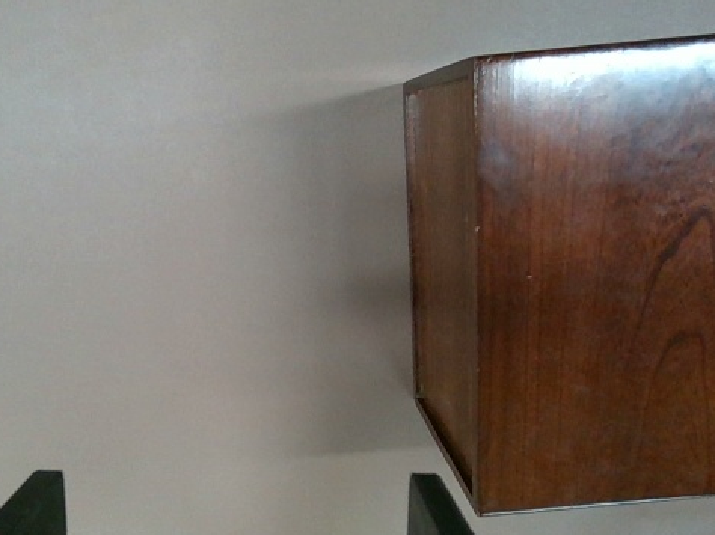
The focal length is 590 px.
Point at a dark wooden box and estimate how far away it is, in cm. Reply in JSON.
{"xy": [608, 278], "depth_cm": 41.8}
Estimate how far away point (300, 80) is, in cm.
58.8
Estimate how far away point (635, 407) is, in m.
0.443
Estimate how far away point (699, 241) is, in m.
0.411
